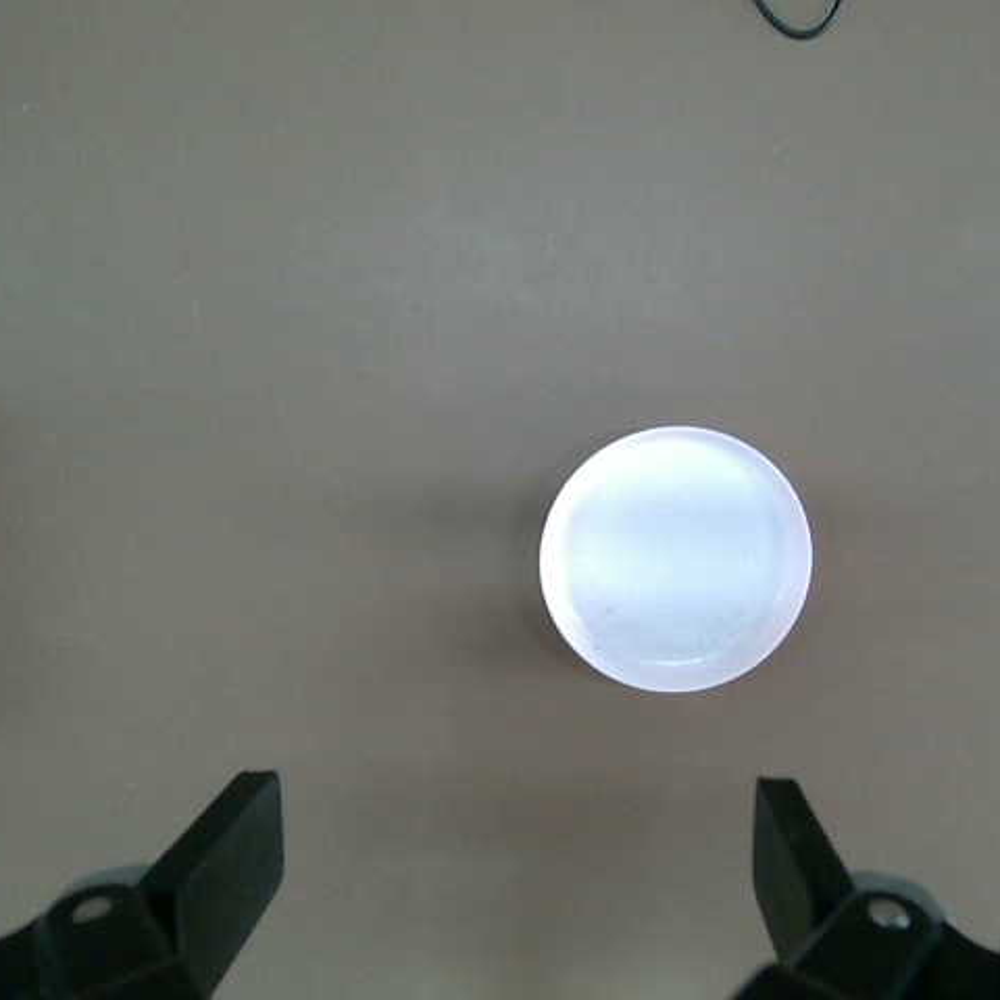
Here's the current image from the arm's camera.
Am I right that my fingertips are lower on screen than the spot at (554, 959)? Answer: no
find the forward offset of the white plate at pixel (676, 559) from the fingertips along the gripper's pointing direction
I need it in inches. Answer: around 15.9 in
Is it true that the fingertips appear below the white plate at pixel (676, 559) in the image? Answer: yes
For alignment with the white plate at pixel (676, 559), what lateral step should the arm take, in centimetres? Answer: right: 8.4 cm
